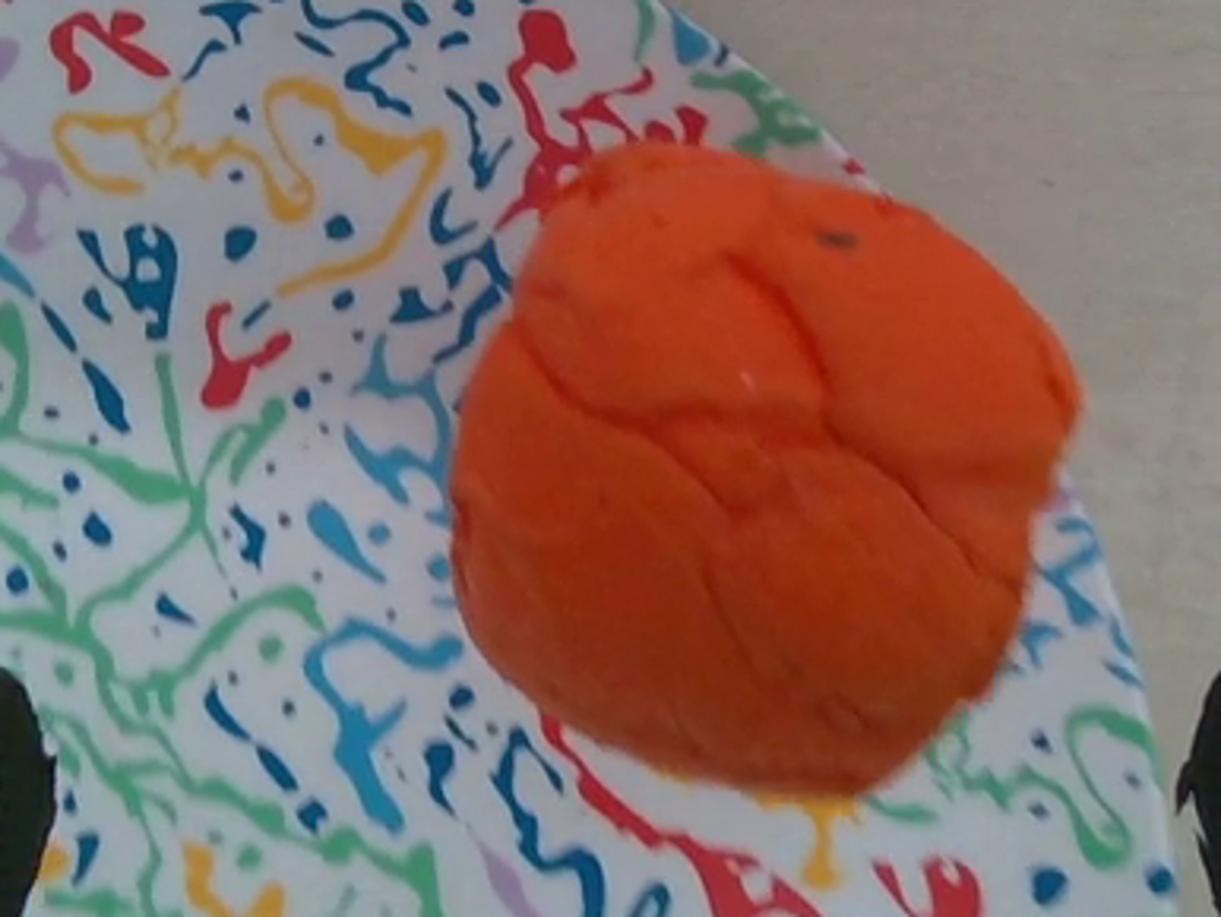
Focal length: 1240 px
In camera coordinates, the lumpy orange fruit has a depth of 9.3 cm.
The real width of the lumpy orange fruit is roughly 4.8 cm.
